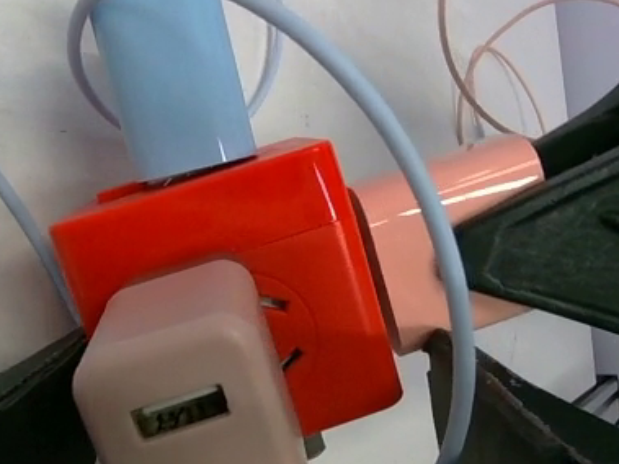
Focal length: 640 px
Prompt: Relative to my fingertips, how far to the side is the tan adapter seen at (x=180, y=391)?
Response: Left 1.1 centimeters.

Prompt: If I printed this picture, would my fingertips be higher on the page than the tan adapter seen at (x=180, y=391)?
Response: Yes.

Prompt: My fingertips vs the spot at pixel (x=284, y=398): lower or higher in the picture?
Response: Higher.

